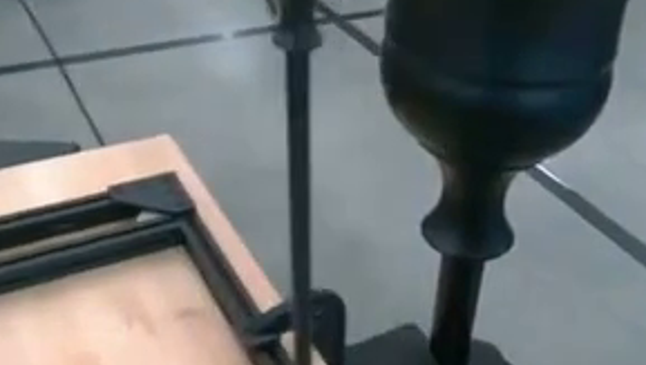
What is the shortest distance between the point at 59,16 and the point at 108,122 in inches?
37.73

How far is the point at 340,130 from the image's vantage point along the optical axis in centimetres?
256.1

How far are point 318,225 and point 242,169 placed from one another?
37.4 cm

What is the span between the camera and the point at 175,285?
1.888 ft

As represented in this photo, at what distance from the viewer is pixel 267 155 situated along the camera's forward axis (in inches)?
95.59

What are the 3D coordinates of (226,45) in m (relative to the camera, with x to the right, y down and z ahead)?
(-0.390, -0.556, 3.119)

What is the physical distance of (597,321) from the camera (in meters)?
1.789

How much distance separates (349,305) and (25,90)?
1604 millimetres

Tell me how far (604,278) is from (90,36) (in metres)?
2.277

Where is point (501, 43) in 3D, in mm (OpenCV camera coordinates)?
(19, -14, 77)

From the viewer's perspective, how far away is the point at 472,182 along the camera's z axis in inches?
3.44

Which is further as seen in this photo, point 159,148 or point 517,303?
point 517,303

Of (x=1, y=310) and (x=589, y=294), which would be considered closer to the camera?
(x=1, y=310)

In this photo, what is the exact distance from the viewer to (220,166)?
235.6cm

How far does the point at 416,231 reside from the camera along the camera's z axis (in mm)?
2092

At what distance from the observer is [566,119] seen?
82 mm

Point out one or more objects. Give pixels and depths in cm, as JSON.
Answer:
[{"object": "black candle holder", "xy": [492, 43], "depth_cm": 7.7}]

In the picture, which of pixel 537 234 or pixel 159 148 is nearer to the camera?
pixel 159 148
